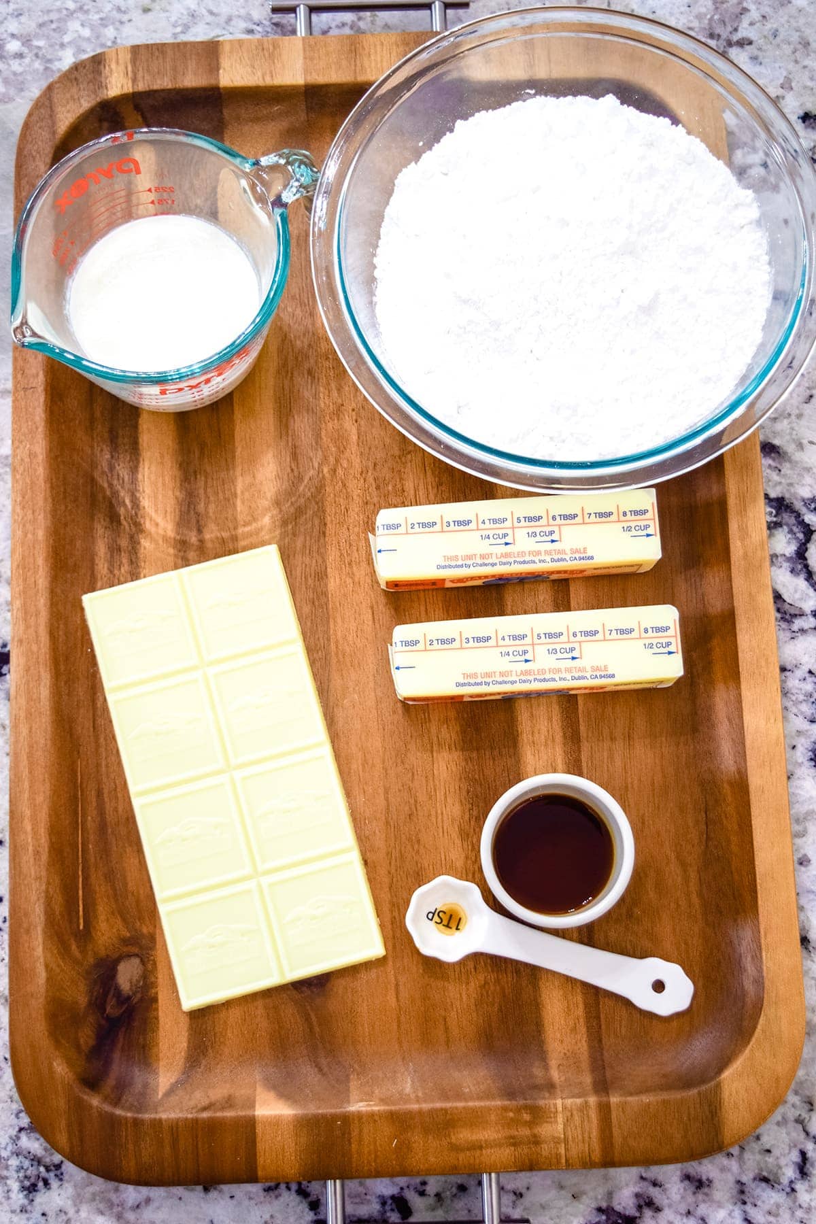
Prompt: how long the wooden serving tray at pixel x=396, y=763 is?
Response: 501 mm

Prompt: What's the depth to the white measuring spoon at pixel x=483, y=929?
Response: 541 mm

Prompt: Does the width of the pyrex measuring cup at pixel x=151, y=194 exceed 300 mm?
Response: No

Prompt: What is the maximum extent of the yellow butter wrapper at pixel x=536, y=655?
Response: 119 mm

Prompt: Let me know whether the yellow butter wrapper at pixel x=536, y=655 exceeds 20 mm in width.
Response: Yes

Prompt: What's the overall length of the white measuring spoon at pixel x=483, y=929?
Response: 122 mm

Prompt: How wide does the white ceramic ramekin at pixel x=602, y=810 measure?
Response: 62 mm

